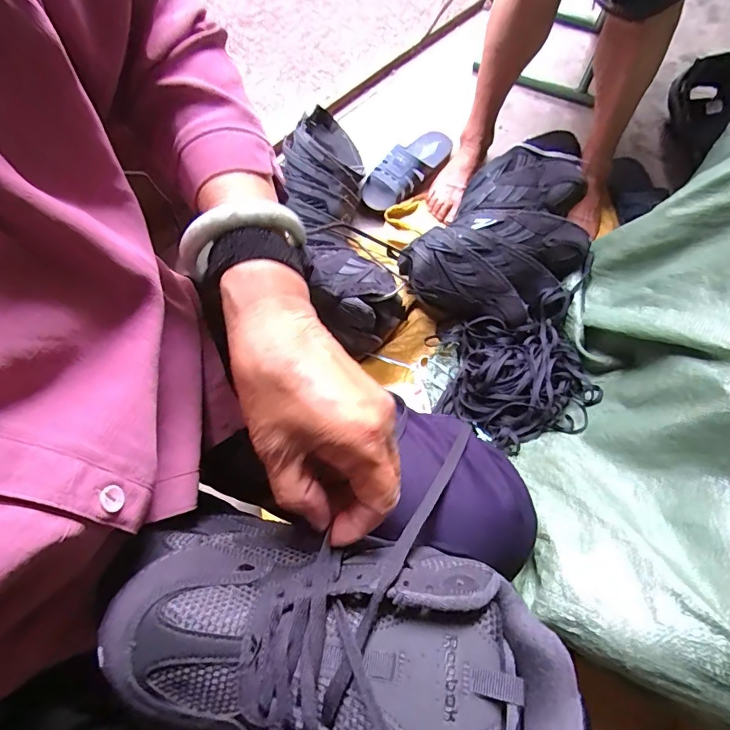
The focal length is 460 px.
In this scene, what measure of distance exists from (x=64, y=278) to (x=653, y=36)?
0.844m

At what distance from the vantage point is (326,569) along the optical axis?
0.796 ft

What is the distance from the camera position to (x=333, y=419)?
223mm

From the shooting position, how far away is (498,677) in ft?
0.708

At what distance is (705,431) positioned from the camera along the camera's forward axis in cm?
51.6

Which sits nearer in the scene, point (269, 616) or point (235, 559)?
point (269, 616)

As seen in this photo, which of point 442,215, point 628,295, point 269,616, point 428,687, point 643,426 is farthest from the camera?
point 442,215

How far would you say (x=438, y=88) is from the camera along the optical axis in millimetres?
1267

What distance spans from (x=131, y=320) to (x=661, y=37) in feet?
2.756

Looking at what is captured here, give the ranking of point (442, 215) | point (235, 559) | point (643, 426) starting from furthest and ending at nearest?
point (442, 215), point (643, 426), point (235, 559)

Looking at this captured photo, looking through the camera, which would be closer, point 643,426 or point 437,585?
point 437,585

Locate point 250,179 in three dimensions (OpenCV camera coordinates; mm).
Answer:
(-66, -107, 265)

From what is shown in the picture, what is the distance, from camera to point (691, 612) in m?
0.431

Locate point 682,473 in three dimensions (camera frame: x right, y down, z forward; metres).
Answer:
(0.382, 0.130, 0.549)

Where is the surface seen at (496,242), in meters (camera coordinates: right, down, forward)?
(0.211, -0.196, 0.729)

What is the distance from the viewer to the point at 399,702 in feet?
0.687

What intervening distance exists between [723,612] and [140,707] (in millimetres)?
489

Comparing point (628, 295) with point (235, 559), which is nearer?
point (235, 559)

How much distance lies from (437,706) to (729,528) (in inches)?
16.99

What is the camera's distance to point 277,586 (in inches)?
9.62

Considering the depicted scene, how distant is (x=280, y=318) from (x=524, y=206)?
0.634 m

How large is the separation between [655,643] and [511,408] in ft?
1.100

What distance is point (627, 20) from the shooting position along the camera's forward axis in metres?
0.646
